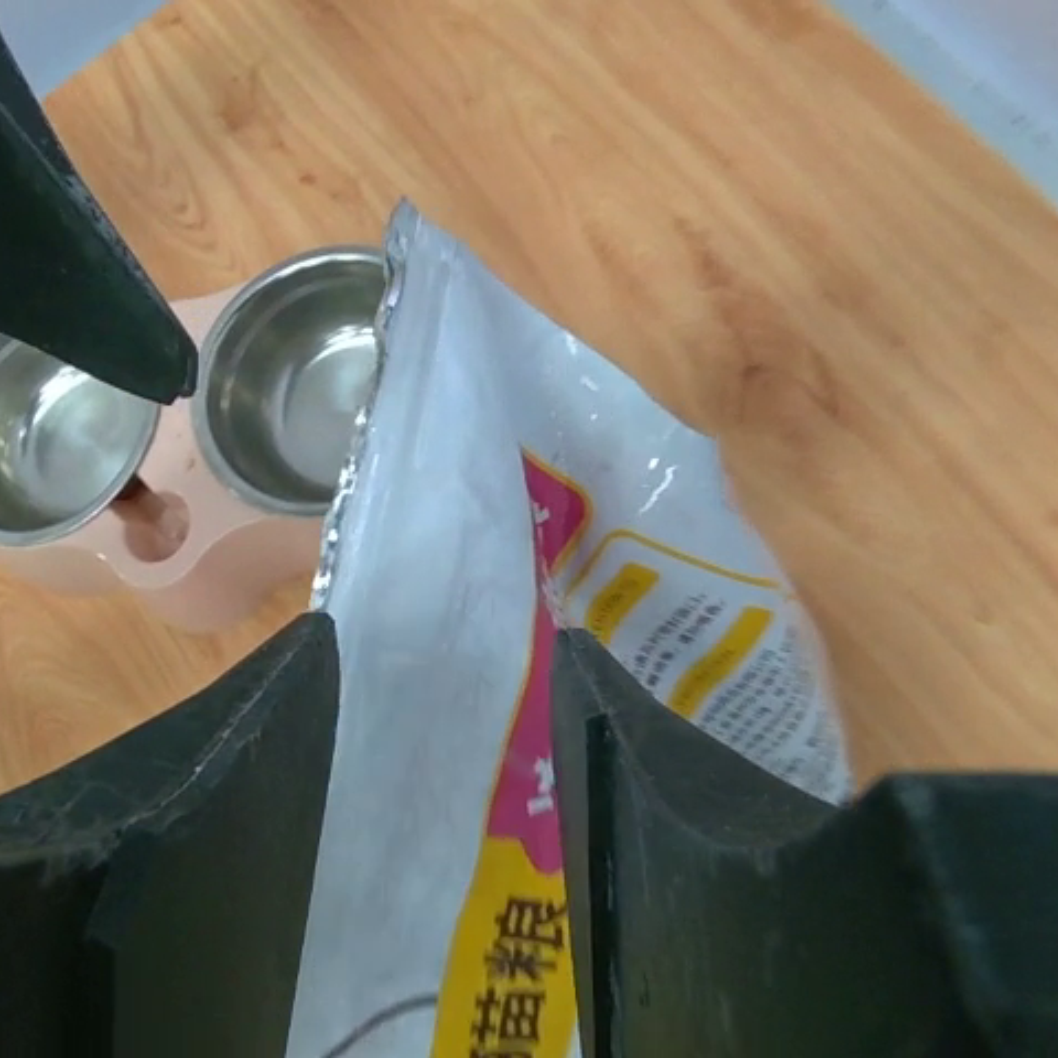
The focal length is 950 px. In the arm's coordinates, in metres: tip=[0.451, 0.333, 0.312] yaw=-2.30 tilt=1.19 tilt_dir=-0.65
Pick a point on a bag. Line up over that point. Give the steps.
Bag: at (435, 552)
Where the gripper would land: (463, 657)
Offset right in the image ≈ -0.004 m
Offset up in the image ≈ 0.018 m
Image right, in the arm's axes = (cos(yaw), sin(yaw)) = (cos(-2.30), sin(-2.30)) = (-0.666, -0.746)
Image up, in the arm's axes = (-sin(yaw), cos(yaw)) = (0.746, -0.666)
Move = offset right * image right + offset up * image up = -0.004 * (-0.666, -0.746) + 0.018 * (0.746, -0.666) = (0.016, -0.009) m
Goal = tip + move = (0.451, 0.333) + (0.016, -0.009) = (0.467, 0.324) m
Distance to move = sqrt(0.016^2 + (-0.009)^2) = 0.018 m
Lined up already (within 0.02 m)? 0.018 < 0.02, so yes
